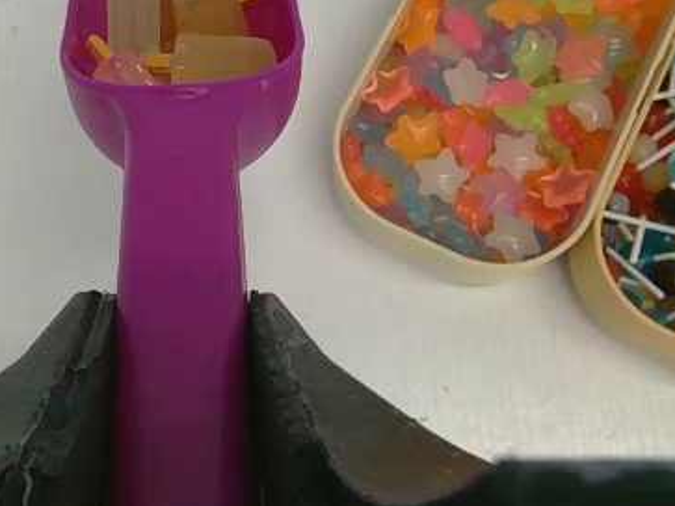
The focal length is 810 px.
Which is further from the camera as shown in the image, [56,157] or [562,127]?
[56,157]

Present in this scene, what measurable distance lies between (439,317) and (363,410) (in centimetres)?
26.2

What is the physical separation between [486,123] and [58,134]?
0.195 metres

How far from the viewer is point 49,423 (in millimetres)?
83

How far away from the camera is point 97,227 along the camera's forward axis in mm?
360

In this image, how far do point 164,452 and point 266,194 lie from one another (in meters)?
0.258

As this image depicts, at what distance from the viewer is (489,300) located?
35.4cm

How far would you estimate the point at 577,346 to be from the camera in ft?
1.149

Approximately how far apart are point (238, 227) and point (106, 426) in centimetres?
4.6

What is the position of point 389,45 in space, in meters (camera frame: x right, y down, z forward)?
(0.021, -0.089, 0.351)

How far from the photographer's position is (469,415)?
34.3 cm

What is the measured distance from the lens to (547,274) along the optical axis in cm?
35.7

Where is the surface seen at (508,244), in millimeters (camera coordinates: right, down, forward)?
(64, -4, 326)

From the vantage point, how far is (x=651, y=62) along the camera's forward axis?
0.333m

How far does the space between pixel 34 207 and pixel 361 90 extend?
6.30 inches

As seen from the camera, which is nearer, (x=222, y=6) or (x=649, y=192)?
(x=222, y=6)

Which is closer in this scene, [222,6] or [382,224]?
[222,6]

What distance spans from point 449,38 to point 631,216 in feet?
0.338

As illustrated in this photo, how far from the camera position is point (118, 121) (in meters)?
0.162

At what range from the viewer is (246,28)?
201 mm

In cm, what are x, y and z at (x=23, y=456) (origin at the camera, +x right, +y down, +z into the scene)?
(-2.9, 1.9, 7.2)

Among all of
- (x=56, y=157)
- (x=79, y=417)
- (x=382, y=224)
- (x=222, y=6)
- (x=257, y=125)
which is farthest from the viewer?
(x=56, y=157)

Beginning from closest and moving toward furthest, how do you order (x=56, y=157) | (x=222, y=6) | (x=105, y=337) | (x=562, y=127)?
(x=105, y=337) → (x=222, y=6) → (x=562, y=127) → (x=56, y=157)
